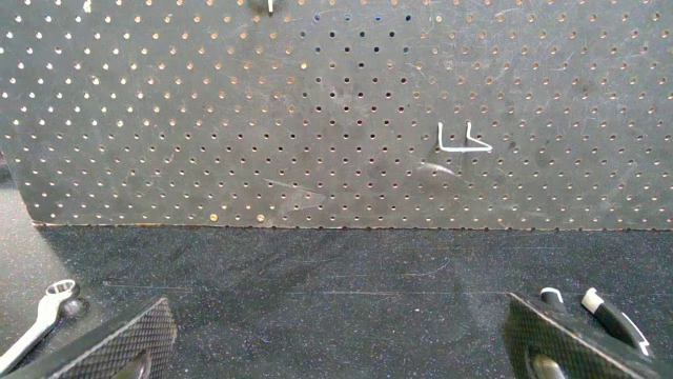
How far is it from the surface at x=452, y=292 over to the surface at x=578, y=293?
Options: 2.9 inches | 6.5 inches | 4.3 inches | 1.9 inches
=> 4.3 inches
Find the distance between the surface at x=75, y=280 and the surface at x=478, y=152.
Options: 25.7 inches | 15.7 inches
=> 15.7 inches
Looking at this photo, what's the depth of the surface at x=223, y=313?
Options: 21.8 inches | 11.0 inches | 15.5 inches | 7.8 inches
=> 11.0 inches
